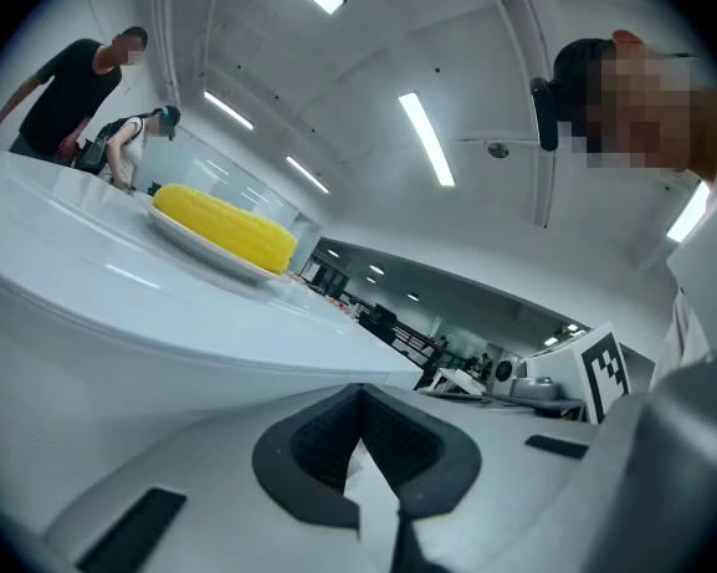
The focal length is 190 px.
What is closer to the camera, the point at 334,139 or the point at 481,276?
the point at 481,276

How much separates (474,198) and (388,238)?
1.821 m

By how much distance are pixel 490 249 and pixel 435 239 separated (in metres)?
0.967

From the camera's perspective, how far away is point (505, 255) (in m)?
2.461

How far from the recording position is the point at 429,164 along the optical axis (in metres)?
2.812

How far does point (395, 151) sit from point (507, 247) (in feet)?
8.241

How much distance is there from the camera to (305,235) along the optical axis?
17.464 ft

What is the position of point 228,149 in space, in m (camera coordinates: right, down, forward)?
(-3.077, -3.278, 3.368)

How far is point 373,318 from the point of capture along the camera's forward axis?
195.6 centimetres

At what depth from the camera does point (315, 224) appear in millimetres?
5429

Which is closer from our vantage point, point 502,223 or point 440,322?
point 502,223

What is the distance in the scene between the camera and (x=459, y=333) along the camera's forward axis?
428.4 cm

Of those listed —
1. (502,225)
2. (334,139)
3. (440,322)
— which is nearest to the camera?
(502,225)

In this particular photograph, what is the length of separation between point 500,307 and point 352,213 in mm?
4445

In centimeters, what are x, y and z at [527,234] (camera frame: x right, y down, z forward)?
(262.4, -83.9, 229.4)

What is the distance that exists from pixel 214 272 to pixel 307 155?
213.85 inches

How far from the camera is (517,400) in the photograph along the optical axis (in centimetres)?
9.2

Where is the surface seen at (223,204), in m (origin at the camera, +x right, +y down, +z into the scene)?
(-0.122, -0.075, 0.142)

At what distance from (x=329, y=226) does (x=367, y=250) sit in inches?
65.06

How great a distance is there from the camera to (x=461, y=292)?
4224 millimetres

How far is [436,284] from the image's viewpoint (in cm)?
448.8

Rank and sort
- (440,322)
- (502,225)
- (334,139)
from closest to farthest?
(502,225) < (334,139) < (440,322)

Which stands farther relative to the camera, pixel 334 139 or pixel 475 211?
pixel 334 139
